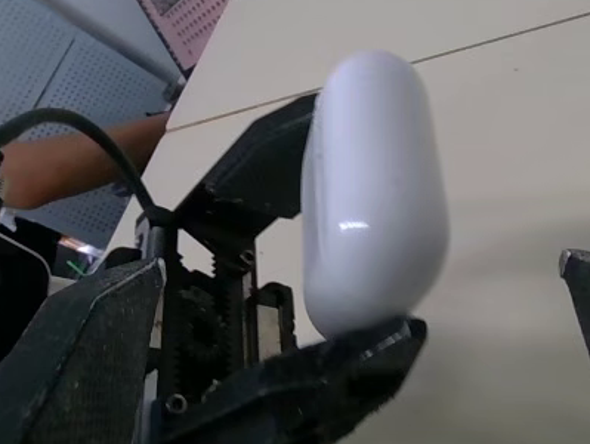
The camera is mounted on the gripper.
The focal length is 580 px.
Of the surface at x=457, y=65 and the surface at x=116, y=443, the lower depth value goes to the surface at x=116, y=443.
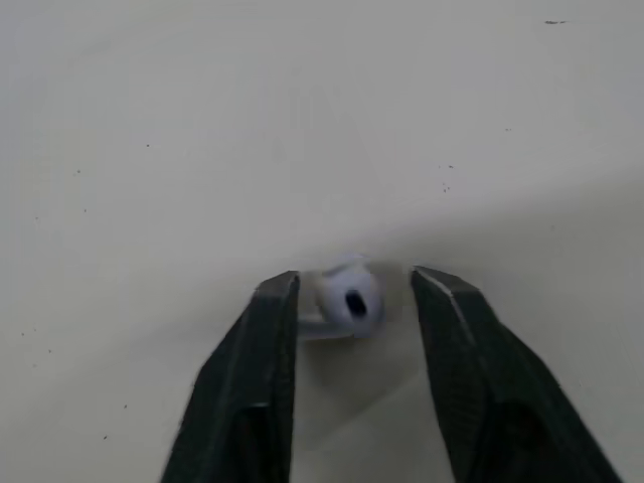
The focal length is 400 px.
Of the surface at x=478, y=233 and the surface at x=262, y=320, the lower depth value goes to the surface at x=262, y=320.
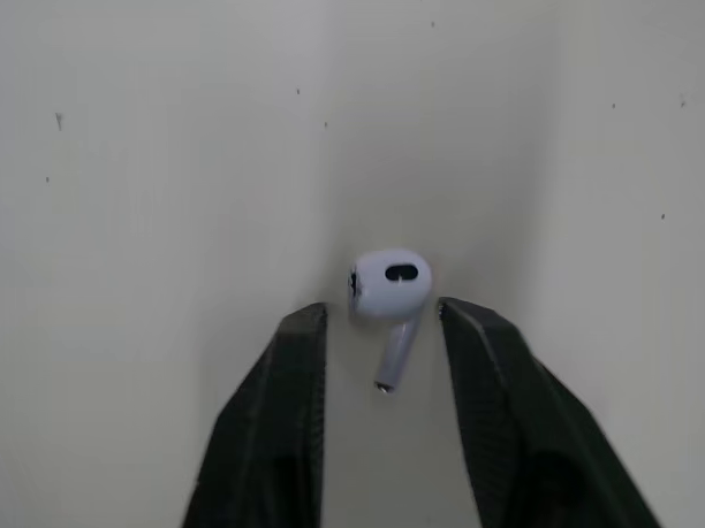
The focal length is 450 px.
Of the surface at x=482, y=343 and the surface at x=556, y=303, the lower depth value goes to the surface at x=482, y=343.
